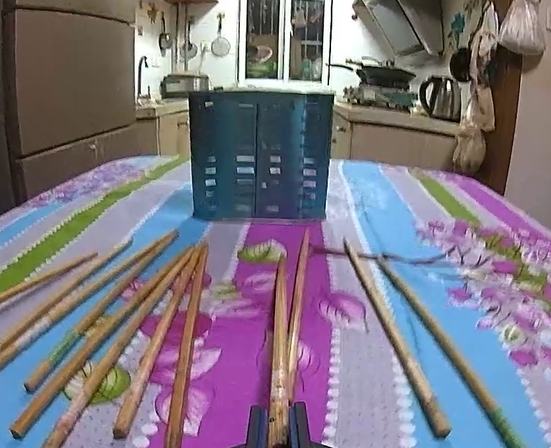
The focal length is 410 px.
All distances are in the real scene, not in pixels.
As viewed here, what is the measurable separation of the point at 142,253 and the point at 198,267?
6.6 cm

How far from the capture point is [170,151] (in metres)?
1.894

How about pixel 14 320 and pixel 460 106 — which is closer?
pixel 14 320

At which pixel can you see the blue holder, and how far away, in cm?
[262, 155], 41.8 cm

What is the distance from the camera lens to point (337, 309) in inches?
10.59

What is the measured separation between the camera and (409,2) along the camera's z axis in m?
1.963

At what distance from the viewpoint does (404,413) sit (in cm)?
17.4

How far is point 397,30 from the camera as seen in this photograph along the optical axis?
93.31 inches

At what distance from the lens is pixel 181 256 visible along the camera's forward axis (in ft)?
1.107

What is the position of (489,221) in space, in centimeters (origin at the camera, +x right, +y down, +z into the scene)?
(29.0, -1.5, 50.3)

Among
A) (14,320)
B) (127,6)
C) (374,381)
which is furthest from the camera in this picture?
(127,6)

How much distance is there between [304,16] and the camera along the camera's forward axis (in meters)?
3.371

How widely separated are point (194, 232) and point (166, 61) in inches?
124.75

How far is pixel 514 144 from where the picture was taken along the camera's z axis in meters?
1.310

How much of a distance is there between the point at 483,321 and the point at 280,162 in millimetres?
253

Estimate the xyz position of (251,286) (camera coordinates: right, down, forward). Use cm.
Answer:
(-1.8, 4.6, 30.0)

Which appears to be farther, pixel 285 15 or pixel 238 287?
pixel 285 15

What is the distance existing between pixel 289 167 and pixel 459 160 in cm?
130.7
